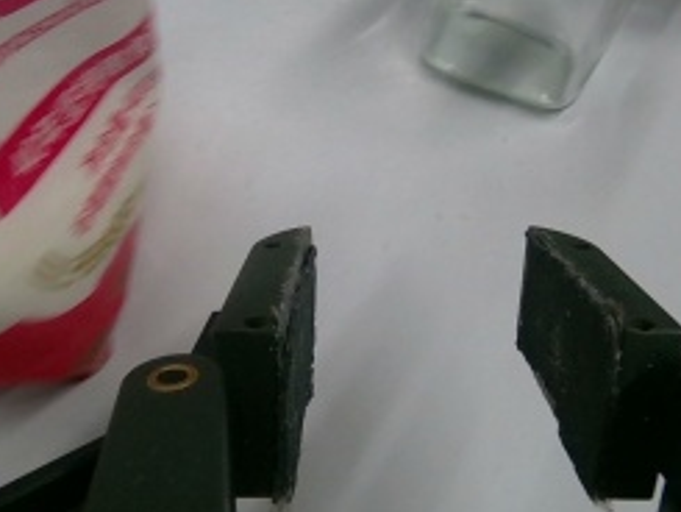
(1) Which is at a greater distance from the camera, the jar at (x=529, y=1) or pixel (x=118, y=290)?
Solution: The jar at (x=529, y=1)
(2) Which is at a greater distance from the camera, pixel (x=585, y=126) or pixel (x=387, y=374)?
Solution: Pixel (x=585, y=126)
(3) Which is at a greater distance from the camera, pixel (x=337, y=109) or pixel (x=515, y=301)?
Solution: Pixel (x=337, y=109)
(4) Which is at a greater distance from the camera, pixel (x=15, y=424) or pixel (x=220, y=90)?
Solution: Pixel (x=220, y=90)
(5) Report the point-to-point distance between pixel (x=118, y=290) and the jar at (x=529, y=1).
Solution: Approximately 176 millimetres
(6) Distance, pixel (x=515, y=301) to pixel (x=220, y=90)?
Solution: Approximately 135 millimetres
